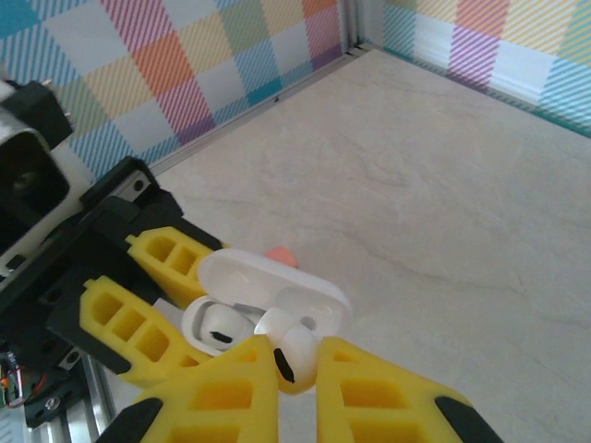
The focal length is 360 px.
camera range to point (403,223): 48 cm.
closer to camera (point (279,179) vs point (264,341)): Point (264,341).
depth at point (206,324): 13 cm.
